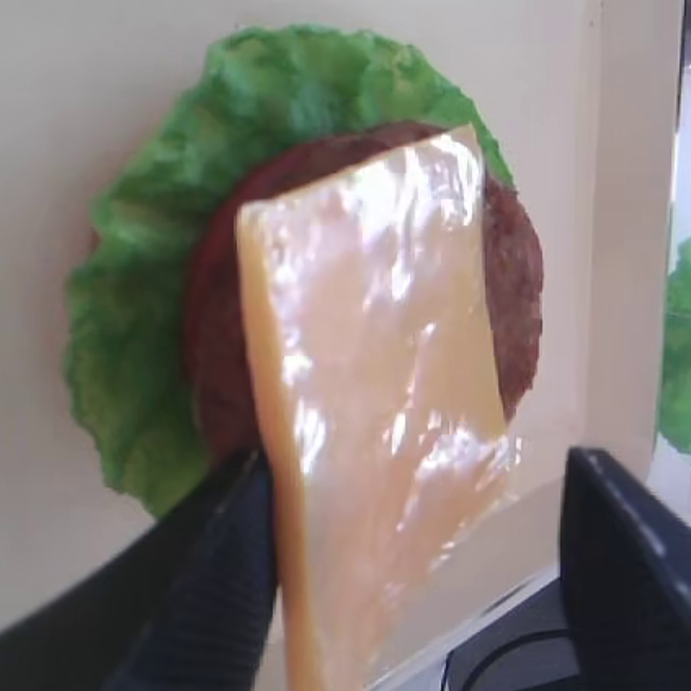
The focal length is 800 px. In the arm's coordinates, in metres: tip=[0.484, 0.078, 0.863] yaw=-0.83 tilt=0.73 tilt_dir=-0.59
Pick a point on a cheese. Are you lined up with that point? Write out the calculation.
Cheese: at (391, 453)
Spot straight below the gripper: (378, 457)
Error right in the image ≈ 0.004 m
Error up in the image ≈ -0.001 m
Image right, in the arm's axes = (cos(yaw), sin(yaw)) = (cos(-0.83), sin(-0.83)) = (0.675, -0.738)
Image up, in the arm's axes = (-sin(yaw), cos(yaw)) = (0.738, 0.675)
Move = error right × image right + error up × image up = 0.004 × (0.675, -0.738) + (-0.001) × (0.738, 0.675) = (0.002, -0.004) m
Goal = tip + move = (0.484, 0.078) + (0.002, -0.004) = (0.486, 0.074) m
Length of the move = √(0.002² + (-0.004)²) = 0.004 m
Lined up (within 0.02 m)? 0.004 < 0.02, so yes
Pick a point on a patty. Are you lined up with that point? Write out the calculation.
Patty: at (213, 334)
Spot straight below the gripper: (378, 457)
Error right in the image ≈ -0.010 m
Error up in the image ≈ 0.016 m
Image right, in the arm's axes = (cos(yaw), sin(yaw)) = (cos(-0.83), sin(-0.83)) = (0.675, -0.738)
Image up, in the arm's axes = (-sin(yaw), cos(yaw)) = (0.738, 0.675)
Move = error right × image right + error up × image up = -0.010 × (0.675, -0.738) + 0.016 × (0.738, 0.675) = (0.005, 0.018) m
Goal = tip + move = (0.484, 0.078) + (0.005, 0.018) = (0.489, 0.096) m
Length of the move = √(0.005² + 0.018²) = 0.019 m
Lined up (within 0.02 m)? 0.019 < 0.02, so yes
